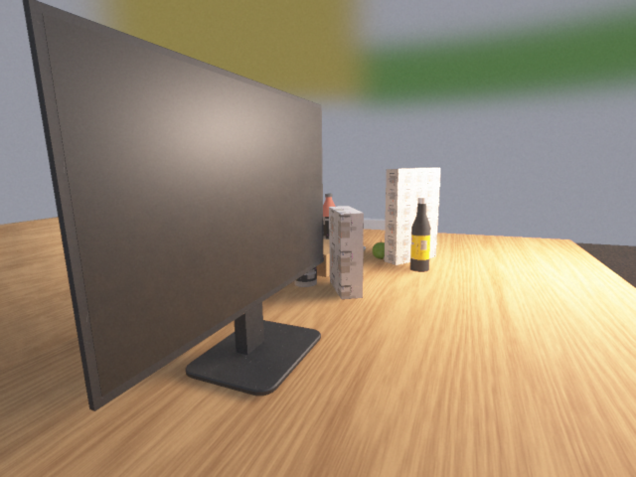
Estimate how far from the lens the bottle @ column 420, row 238 is. It's about 110.3 centimetres away.
Estimate how far from the lens the monitor @ column 175, row 205 is. It's about 44.1 centimetres away.
Estimate how far from the lens the box @ column 346, row 250 is. It's about 88.3 centimetres away.
